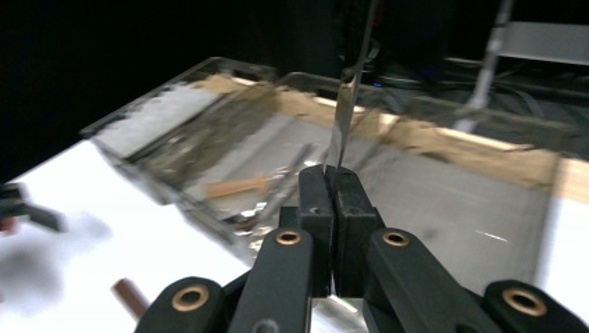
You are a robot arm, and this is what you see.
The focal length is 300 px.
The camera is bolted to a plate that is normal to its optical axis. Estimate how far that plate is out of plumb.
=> 43°
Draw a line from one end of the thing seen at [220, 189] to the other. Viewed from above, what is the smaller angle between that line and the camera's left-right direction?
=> 7°
